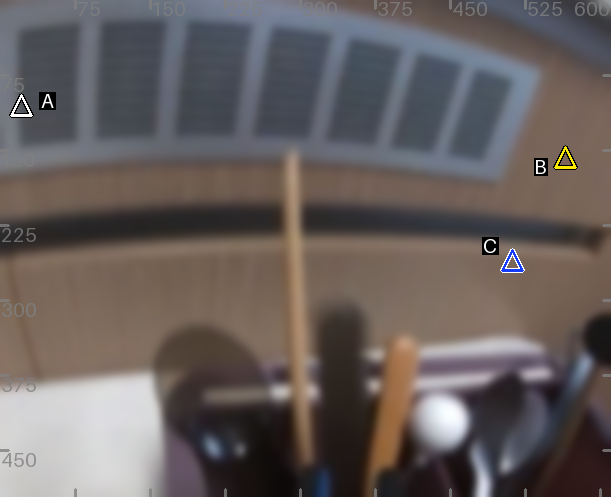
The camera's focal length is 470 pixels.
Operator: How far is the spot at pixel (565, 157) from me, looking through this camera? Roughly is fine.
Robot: about 0.29 m
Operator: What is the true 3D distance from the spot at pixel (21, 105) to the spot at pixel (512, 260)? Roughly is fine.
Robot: about 0.33 m
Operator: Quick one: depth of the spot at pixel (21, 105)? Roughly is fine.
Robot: about 0.18 m
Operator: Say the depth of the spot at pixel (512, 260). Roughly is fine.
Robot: about 0.33 m
